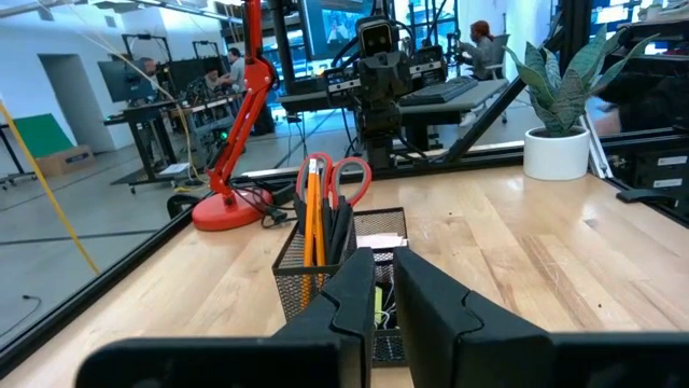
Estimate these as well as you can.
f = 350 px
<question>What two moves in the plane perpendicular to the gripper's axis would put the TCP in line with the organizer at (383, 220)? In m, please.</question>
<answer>0.033 m to the right, 0.115 m down.</answer>
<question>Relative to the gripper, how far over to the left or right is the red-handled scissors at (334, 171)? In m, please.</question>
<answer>0.024 m to the left.</answer>
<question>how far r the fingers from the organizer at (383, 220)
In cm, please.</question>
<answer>About 31.6 cm.</answer>
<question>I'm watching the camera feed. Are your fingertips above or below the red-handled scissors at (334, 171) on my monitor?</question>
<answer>Below.</answer>
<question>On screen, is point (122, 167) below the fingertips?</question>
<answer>No.</answer>
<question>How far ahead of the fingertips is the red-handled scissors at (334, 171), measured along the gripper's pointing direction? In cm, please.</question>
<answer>About 23.2 cm.</answer>
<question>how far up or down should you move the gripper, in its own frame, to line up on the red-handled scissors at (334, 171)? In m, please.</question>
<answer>0.037 m down.</answer>
